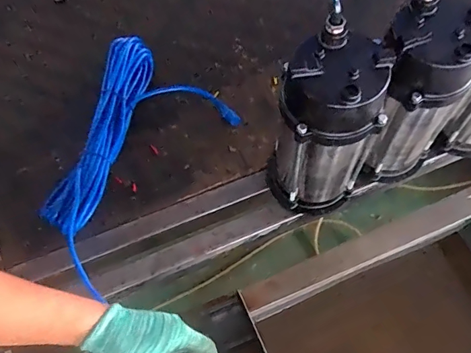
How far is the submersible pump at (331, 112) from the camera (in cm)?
57.1
